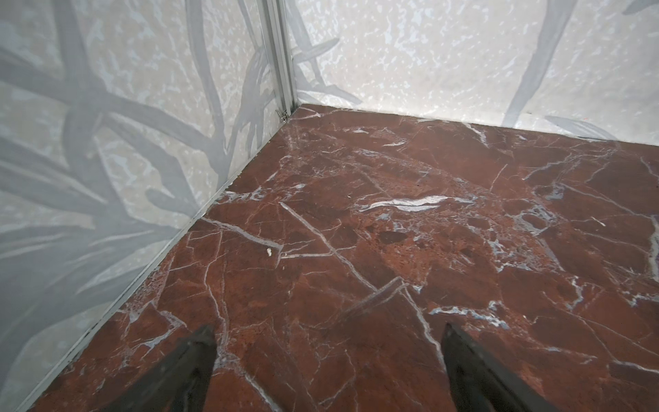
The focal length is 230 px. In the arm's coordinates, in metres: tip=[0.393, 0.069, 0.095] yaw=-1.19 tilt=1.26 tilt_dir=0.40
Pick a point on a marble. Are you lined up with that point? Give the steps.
Marble: pixel (388, 226)
Where the gripper would land if lowered straight down: (334, 385)
Offset right in the picture ≈ 0.058 m
Offset up in the picture ≈ 0.123 m
Picture right, in the arm's axes = (cos(yaw), sin(yaw)) = (cos(-1.19), sin(-1.19)) = (0.372, -0.928)
Picture up, in the arm's axes = (-sin(yaw), cos(yaw)) = (0.928, 0.372)
Move = offset right · picture right + offset up · picture up = 0.058 · (0.372, -0.928) + 0.123 · (0.928, 0.372) = (0.136, -0.008) m
New position = tip + move = (0.393, 0.069) + (0.136, -0.008) = (0.529, 0.061) m
Length of the move = √(0.136² + (-0.008)²) = 0.136 m
Lined up (within 0.02 m)? 0.136 ≥ 0.02, so no
